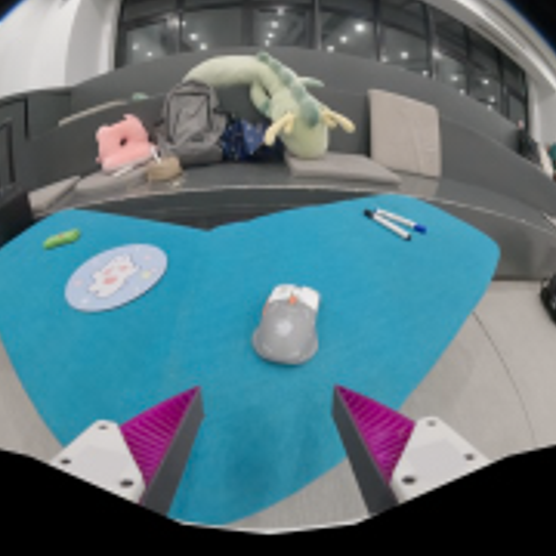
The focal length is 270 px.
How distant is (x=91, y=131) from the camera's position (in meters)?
1.057

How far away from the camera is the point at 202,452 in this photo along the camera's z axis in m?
0.193

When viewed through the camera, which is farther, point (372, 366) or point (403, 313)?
point (403, 313)

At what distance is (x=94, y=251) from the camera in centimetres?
47.9

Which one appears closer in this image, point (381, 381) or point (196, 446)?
point (196, 446)

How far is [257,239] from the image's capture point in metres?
0.517

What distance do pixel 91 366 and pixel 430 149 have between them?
66.74 inches

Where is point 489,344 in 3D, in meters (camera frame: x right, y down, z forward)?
(0.901, 0.267, 0.847)

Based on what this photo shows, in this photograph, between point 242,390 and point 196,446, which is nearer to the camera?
point 196,446

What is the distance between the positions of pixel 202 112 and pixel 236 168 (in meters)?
0.339

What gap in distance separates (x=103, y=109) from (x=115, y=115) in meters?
0.104

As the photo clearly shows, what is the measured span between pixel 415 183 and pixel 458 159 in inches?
26.22

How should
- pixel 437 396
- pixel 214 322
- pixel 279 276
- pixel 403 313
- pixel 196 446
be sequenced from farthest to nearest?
1. pixel 437 396
2. pixel 279 276
3. pixel 403 313
4. pixel 214 322
5. pixel 196 446

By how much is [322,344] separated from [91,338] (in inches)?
11.81

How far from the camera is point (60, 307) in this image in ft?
1.084

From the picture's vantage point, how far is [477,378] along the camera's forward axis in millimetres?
723

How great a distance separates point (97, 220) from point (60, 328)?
1.511 feet

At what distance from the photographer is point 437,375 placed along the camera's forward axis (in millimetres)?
759

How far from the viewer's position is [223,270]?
42.4 cm

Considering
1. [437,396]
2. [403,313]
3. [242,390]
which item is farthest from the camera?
[437,396]

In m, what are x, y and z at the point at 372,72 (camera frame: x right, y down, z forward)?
(0.651, -1.403, 1.338)

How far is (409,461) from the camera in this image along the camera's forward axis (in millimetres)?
70

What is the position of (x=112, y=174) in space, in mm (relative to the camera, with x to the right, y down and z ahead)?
(-740, -479, 990)
